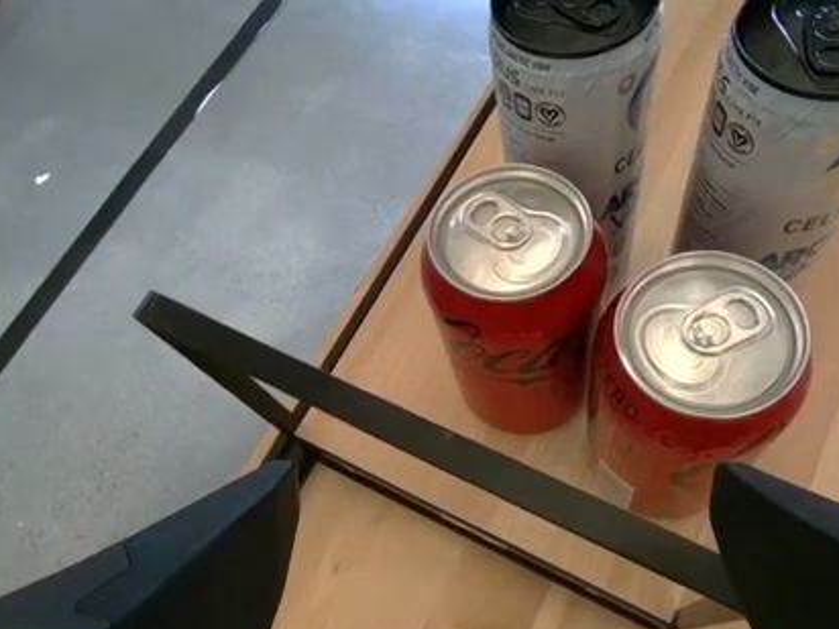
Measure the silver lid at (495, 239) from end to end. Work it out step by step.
Physical span ≈ 5.3 cm
Opposite edges: (439, 268), (581, 197)
Span in the image = √((581 − 439)² + (268 − 197)²) = 159 px
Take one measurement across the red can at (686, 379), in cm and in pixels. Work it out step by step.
Physical span ≈ 5.9 cm
Opposite edges: (611, 304), (755, 448)
Span in the image = √((755 − 611)² + (448 − 304)²) = 204 px
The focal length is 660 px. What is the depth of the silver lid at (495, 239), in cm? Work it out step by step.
Distance = focal length × physical span / span in the image = 660 × 5.3 / 159 = 22.0 cm
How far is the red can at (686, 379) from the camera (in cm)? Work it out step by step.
Distance = focal length × physical span / span in the image = 660 × 5.9 / 204 = 19.1 cm
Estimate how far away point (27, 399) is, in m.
1.392
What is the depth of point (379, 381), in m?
0.349
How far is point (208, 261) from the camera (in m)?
1.487
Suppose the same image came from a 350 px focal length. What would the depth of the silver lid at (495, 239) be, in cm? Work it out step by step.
Distance = focal length × physical span / span in the image = 350 × 5.3 / 159 = 11.7 cm
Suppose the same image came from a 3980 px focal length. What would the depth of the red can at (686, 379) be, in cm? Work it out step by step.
Distance = focal length × physical span / span in the image = 3980 × 5.9 / 204 = 115.1 cm
